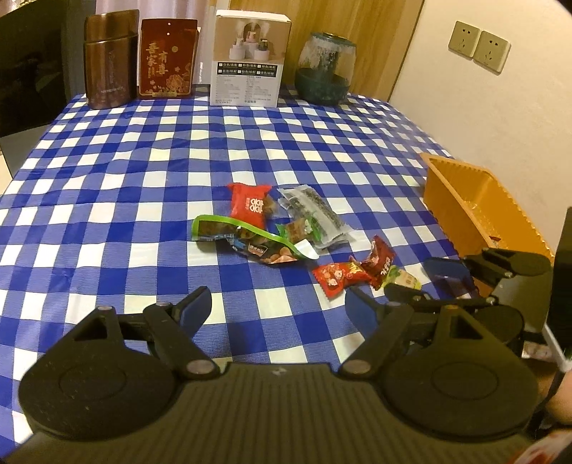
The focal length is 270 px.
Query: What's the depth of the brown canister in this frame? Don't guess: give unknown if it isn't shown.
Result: Approx. 34.4 cm
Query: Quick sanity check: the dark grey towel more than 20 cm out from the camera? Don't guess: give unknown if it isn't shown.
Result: unknown
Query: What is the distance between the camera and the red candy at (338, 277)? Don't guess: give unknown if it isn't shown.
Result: Approx. 23.1 cm
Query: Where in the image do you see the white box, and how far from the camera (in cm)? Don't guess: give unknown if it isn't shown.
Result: (250, 59), 41.9 cm
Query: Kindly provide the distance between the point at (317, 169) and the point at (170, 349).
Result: Approx. 34.0 cm
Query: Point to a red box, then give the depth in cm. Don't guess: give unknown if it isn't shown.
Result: (166, 59), 40.1 cm
